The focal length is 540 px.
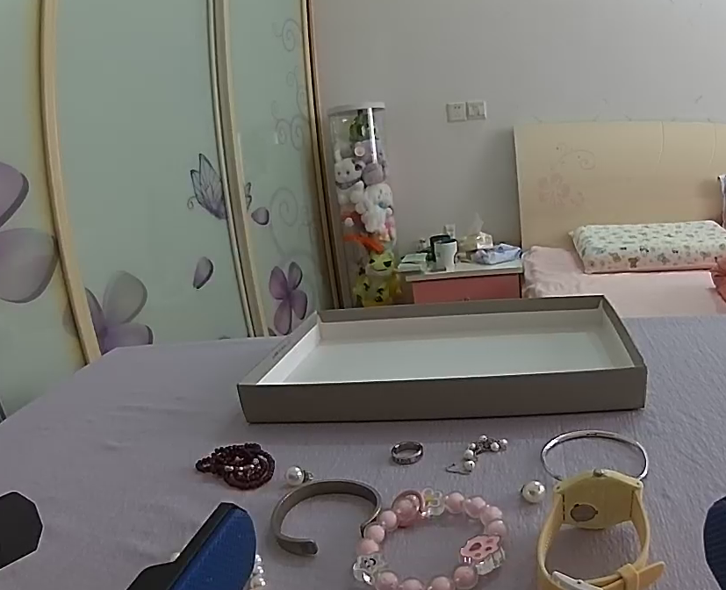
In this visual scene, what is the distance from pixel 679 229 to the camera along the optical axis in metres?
1.956

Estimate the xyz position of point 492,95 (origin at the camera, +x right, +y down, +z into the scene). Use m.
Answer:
(0.544, -0.906, 2.270)

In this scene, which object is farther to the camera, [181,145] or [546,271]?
[546,271]

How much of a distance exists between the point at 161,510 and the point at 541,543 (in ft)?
0.835

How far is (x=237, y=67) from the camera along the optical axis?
1.742 m

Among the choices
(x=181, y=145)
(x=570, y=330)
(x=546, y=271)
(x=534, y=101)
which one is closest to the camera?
(x=570, y=330)

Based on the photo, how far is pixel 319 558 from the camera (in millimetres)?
270

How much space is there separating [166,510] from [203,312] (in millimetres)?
1257

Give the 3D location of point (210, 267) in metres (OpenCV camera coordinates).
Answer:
(-0.466, -0.089, 1.600)

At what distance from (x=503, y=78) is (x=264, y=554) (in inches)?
92.49

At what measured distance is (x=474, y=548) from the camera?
25.0 cm

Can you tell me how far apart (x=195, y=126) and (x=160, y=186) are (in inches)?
10.45

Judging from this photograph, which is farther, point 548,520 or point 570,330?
point 570,330

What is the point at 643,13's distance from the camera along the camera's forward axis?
1.994m

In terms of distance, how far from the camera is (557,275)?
1.901 metres

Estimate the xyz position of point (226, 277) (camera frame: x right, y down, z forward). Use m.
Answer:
(-0.436, -0.059, 1.682)

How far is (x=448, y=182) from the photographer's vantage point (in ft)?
7.899

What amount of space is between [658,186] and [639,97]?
42.7cm

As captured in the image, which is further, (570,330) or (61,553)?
(570,330)

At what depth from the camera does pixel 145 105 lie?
1.292 m

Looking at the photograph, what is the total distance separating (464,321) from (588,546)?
1.184ft

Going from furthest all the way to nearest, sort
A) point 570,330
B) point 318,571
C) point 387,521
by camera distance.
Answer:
point 570,330 > point 387,521 > point 318,571

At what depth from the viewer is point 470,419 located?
0.396 metres
